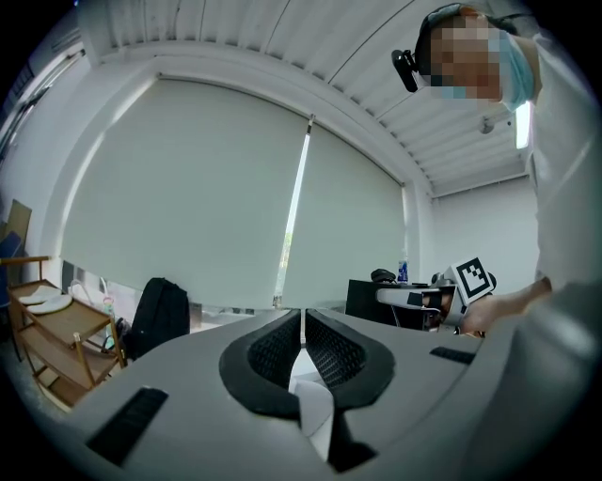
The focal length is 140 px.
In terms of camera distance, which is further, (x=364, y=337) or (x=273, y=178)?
(x=273, y=178)

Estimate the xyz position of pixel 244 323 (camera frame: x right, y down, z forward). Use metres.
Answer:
(-0.035, 0.051, 0.075)

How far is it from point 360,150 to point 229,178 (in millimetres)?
1569

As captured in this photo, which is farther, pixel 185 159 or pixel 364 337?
pixel 185 159

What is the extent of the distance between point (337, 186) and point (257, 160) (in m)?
0.743

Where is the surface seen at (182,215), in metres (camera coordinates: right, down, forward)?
(-0.715, -0.144, 0.689)

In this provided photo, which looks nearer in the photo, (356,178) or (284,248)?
(284,248)

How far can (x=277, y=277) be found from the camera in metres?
0.945

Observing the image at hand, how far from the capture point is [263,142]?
97.7cm

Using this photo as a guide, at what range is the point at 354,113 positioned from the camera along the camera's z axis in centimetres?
121.1

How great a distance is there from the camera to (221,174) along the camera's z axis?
81.8 cm

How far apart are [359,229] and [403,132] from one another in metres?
1.555

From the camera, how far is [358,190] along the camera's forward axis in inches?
55.52

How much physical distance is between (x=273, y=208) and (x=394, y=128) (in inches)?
75.87

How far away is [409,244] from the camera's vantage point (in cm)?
174.6

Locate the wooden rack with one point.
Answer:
[46, 329]

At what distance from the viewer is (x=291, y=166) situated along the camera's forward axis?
42.21 inches

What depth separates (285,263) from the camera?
3.156 feet
